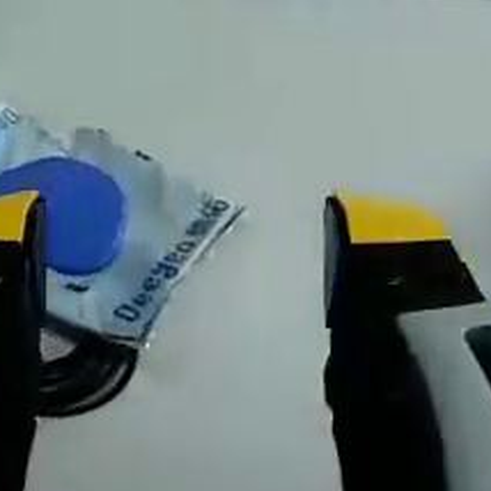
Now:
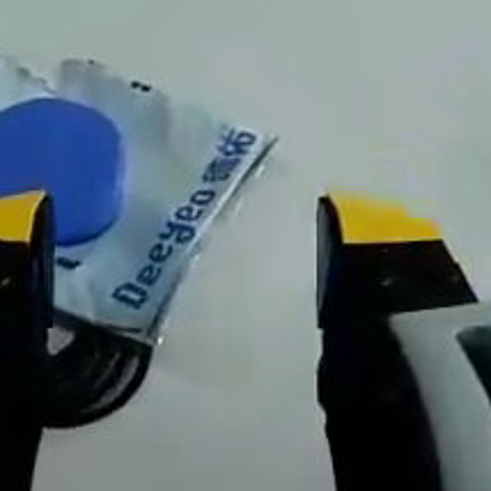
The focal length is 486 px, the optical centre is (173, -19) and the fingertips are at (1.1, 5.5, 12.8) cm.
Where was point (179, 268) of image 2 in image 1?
[166, 295]
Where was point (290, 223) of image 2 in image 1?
[256, 271]
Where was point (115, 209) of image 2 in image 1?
[116, 250]
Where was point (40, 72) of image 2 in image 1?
[57, 133]
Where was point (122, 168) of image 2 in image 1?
[124, 222]
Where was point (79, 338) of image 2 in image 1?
[80, 347]
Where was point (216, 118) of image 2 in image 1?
[200, 188]
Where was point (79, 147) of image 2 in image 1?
[88, 201]
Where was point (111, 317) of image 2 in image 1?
[111, 328]
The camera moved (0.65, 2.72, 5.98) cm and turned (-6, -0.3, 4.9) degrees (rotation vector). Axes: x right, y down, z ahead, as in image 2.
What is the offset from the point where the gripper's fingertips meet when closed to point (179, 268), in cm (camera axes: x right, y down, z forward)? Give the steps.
In image 1: (166, 295)
Lens distortion: too large to triangulate
Depth ~ 14.1 cm
Right of the camera ~ 0.2 cm
Down from the camera ~ 9.5 cm
From the fingertips = (right, down, depth) - fingertips = (0.2, 9.5, 14.1) - (1.1, 5.5, 12.8) = (-0.9, 4.0, 1.3) cm
Between the fingers? no
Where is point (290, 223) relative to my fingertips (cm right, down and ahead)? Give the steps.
In image 1: (256, 271)
Lens distortion: too large to triangulate
Depth ~ 17.6 cm
Right of the camera ~ 4.8 cm
Down from the camera ~ 9.9 cm
From the fingertips = (right, down, depth) - fingertips = (4.8, 9.9, 17.6) - (1.1, 5.5, 12.8) = (3.7, 4.4, 4.8) cm
Between the fingers? no
